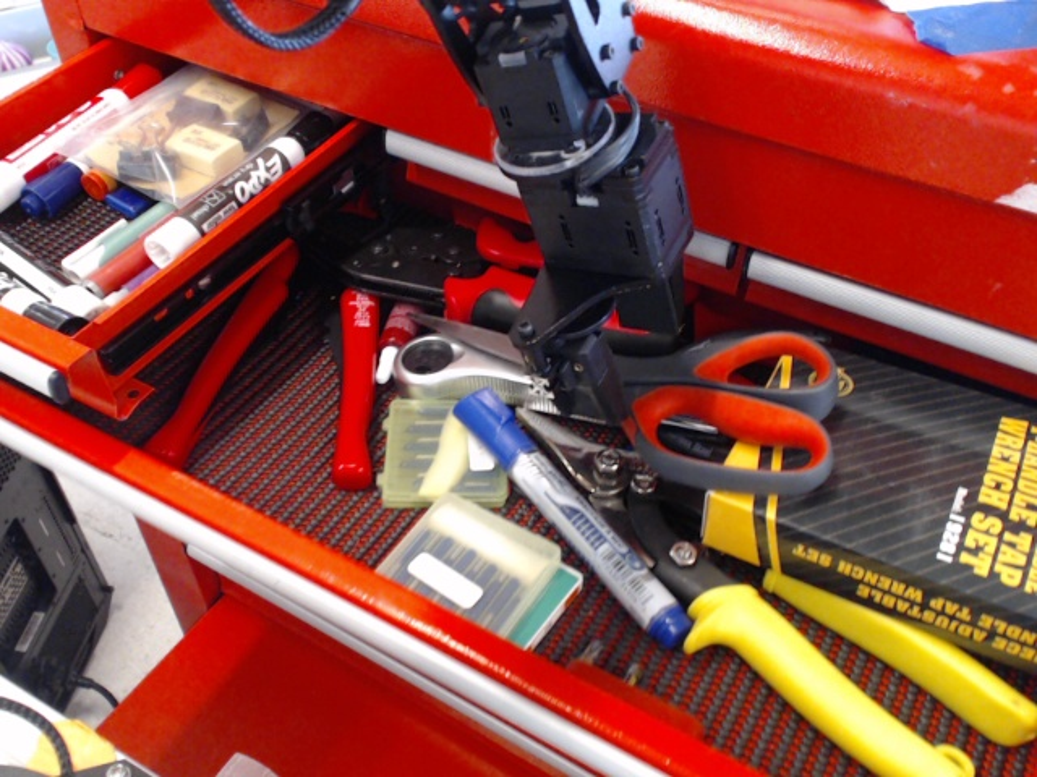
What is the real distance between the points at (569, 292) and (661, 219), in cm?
4.8
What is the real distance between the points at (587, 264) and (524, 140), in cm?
4.7
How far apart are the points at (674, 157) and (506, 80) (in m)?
0.057
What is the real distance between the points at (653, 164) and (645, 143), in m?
0.013
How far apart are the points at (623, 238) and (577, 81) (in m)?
0.051
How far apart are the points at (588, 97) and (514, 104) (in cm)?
2.2
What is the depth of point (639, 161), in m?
0.304
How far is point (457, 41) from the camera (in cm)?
28.8
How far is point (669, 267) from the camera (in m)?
0.314
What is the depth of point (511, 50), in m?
0.300
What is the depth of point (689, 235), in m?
0.322
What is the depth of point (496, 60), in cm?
29.8
